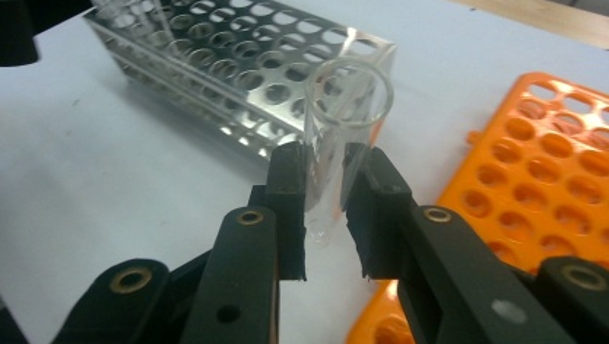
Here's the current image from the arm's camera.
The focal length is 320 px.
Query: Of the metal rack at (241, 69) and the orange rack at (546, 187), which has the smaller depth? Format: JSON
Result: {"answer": "orange rack"}
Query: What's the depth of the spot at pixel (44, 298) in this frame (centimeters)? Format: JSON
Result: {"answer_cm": 21.4}
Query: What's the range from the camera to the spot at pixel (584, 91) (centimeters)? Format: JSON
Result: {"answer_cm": 22.2}
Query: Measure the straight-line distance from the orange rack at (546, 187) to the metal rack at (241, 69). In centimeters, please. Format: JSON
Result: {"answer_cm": 20.3}
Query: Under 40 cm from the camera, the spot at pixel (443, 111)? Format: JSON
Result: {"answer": true}
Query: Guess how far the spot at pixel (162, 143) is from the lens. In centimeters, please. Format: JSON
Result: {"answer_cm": 28.1}
